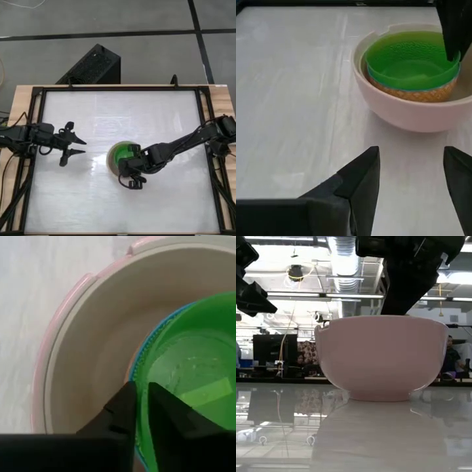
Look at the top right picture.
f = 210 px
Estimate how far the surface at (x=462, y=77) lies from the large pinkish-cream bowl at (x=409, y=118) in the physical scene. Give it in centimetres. 12.5
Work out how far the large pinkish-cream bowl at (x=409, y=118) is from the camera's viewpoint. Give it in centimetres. 23.7
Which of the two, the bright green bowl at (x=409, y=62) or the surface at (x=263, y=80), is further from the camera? surface at (x=263, y=80)
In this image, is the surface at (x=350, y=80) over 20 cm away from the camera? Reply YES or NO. YES
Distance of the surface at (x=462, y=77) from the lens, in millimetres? 290
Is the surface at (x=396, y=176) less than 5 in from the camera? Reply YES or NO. NO
